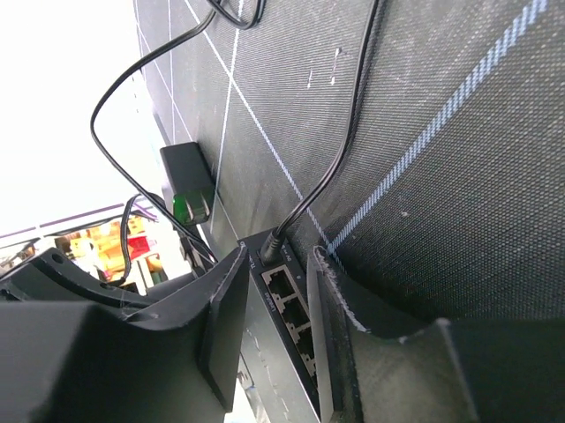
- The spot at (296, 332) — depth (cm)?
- Looking through the camera, the spot at (296, 332) is about 15.0 centimetres away.
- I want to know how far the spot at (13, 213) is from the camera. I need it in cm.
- By my estimate, the spot at (13, 213) is 54.5 centimetres from the camera.
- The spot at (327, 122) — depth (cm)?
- Along the camera's viewing axis, the spot at (327, 122) is 11.6 centimetres out.
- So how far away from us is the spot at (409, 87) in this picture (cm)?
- The spot at (409, 87) sits 8.3 centimetres from the camera.
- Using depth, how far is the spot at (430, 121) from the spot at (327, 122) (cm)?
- The vector from the spot at (430, 121) to the spot at (327, 122) has a length of 4.1 centimetres.
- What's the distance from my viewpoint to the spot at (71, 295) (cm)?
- The spot at (71, 295) has a depth from the camera of 19.4 centimetres.
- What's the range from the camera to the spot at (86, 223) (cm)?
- The spot at (86, 223) is at a depth of 62.8 centimetres.
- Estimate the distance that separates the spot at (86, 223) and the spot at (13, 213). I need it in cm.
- A string stretched from the spot at (86, 223) to the spot at (13, 213) would measure 11.0 centimetres.
